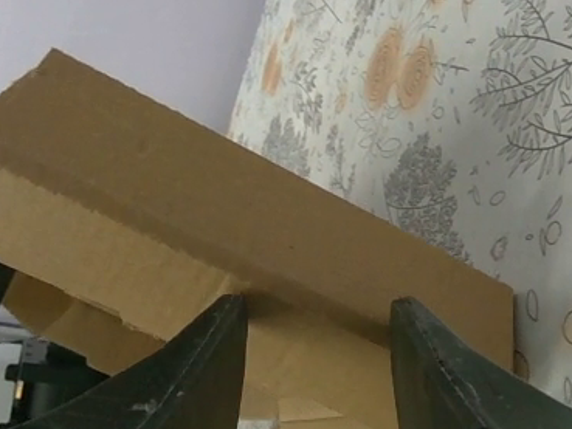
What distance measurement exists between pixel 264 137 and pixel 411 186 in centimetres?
29.2

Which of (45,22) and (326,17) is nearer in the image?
(326,17)

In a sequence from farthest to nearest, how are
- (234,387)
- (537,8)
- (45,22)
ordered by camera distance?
(45,22)
(537,8)
(234,387)

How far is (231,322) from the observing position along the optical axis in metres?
0.126

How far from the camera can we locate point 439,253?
175mm

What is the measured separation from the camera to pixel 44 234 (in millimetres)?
149

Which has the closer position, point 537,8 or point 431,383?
point 431,383

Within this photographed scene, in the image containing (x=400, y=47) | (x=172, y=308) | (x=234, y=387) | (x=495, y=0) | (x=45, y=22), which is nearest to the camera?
(x=234, y=387)

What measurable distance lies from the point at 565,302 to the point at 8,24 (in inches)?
26.93

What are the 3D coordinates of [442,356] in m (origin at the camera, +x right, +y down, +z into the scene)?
(0.024, 0.022, 0.101)

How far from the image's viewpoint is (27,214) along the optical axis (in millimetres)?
146

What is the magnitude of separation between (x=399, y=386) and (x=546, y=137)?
87 mm

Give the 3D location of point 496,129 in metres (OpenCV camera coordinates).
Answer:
(0.065, -0.026, 0.204)

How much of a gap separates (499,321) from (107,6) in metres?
0.629

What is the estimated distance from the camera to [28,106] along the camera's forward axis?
0.145 m

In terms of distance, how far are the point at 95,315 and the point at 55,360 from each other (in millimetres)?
333

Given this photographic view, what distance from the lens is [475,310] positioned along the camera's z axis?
16.8cm

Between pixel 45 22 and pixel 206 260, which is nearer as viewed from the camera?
pixel 206 260

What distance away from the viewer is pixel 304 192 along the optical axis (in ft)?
0.550

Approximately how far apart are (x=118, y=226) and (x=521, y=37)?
0.439ft

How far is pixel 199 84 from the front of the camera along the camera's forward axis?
29.62 inches

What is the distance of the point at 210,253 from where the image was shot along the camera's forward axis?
5.72 inches

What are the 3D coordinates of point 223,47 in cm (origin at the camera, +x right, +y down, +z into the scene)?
(-6.5, -18.0, 72.8)
